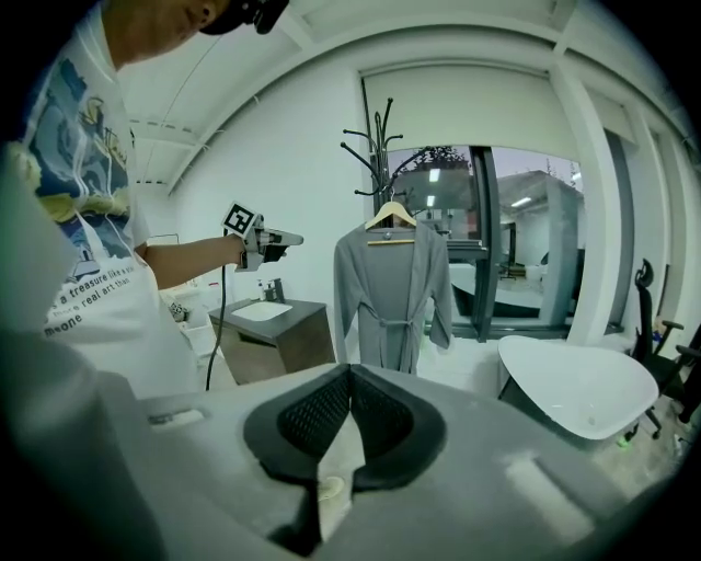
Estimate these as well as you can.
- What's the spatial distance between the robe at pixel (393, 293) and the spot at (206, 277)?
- 171 cm
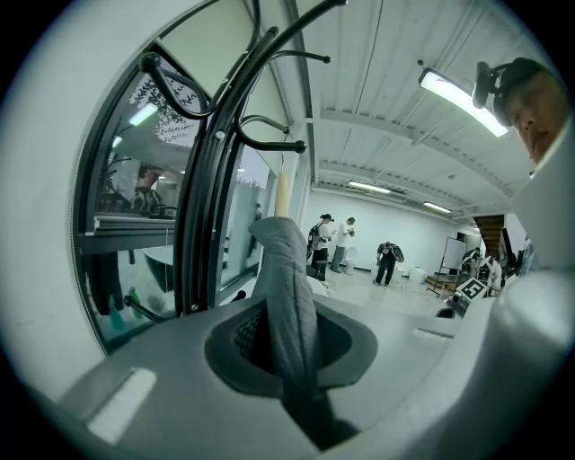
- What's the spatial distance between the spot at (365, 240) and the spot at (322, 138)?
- 313 cm
